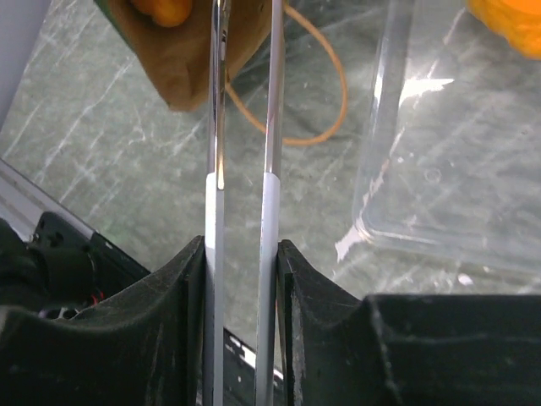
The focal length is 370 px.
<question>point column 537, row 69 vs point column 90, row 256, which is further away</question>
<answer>Point column 90, row 256</answer>
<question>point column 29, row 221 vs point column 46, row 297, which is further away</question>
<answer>Point column 29, row 221</answer>
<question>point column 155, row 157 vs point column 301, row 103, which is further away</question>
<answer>Point column 155, row 157</answer>
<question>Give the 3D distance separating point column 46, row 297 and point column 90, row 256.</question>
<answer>About 0.078 metres</answer>
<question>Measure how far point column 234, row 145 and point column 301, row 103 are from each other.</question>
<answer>About 0.073 metres</answer>
